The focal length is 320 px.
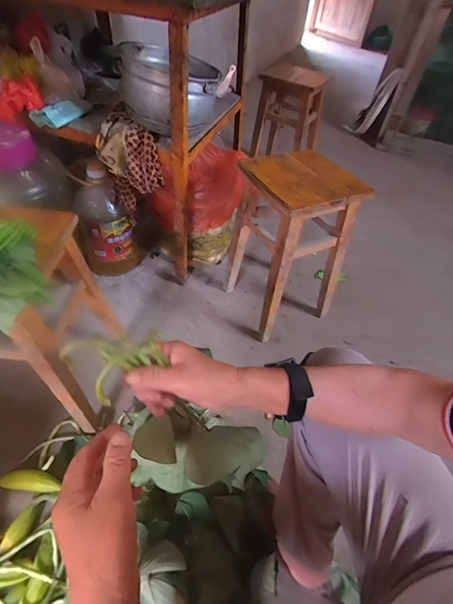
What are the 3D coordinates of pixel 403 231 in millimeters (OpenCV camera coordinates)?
(729, -289, 1333)

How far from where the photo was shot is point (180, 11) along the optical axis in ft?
1.87

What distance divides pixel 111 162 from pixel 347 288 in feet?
2.77

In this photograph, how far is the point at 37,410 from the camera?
2.663ft

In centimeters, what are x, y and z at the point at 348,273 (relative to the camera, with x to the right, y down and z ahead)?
(44.2, -10.4, 117.0)

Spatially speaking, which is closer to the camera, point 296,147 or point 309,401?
point 309,401

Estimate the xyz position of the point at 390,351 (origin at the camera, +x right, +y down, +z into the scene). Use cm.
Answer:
(47.8, 14.4, 93.9)

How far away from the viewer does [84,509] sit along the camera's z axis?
24.4 cm

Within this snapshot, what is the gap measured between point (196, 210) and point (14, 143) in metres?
0.45

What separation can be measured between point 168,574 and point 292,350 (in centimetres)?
57.9

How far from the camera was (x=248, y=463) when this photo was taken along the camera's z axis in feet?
1.49

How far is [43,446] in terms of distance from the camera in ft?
2.31

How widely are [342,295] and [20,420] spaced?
3.355ft

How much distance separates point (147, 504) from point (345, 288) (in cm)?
89.2

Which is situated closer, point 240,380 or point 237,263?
point 240,380

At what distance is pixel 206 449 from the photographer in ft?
1.32

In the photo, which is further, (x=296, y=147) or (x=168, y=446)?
(x=296, y=147)

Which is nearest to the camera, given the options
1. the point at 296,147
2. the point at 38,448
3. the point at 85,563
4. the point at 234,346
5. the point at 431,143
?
the point at 85,563

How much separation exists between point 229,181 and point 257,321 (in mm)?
426

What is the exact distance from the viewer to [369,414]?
0.35 m

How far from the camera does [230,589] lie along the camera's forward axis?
22.01 inches

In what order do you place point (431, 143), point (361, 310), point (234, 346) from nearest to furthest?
point (234, 346), point (361, 310), point (431, 143)

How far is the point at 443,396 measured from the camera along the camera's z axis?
1.065 feet
